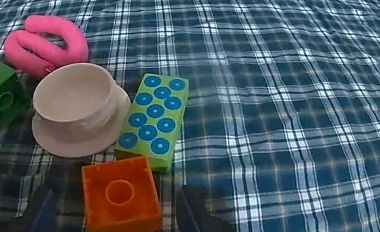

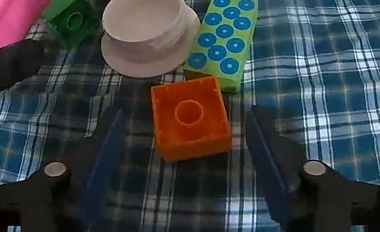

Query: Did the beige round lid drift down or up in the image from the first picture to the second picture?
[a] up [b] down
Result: [a] up
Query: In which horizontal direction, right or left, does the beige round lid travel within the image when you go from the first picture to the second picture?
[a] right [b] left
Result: [a] right
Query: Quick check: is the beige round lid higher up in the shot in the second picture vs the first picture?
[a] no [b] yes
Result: [b] yes
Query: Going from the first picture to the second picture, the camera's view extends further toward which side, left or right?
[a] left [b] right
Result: [a] left
